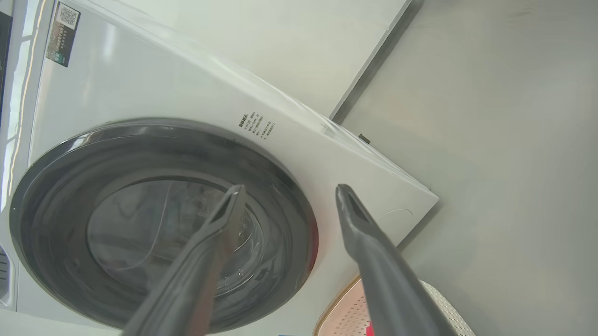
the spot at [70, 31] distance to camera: 25.7 centimetres
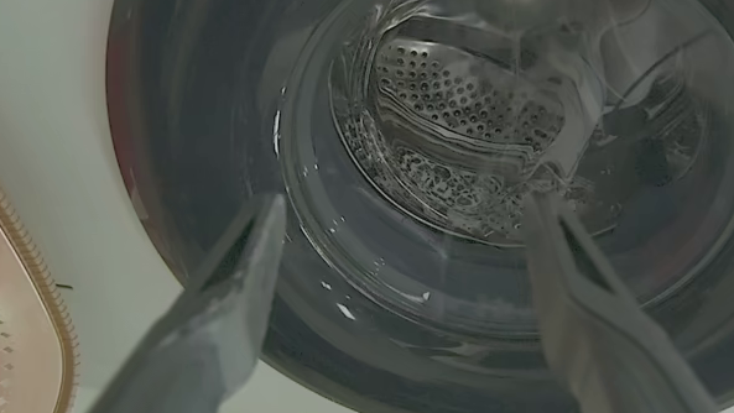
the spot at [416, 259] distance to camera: 49.6 centimetres
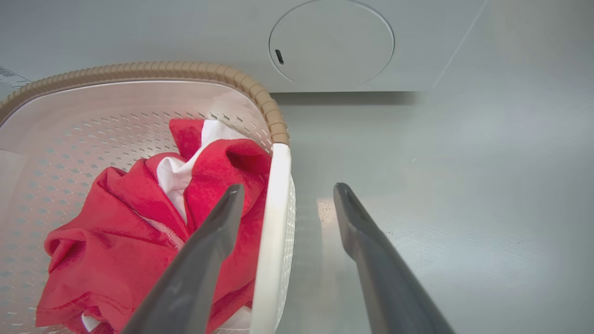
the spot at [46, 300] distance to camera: 15.7 centimetres
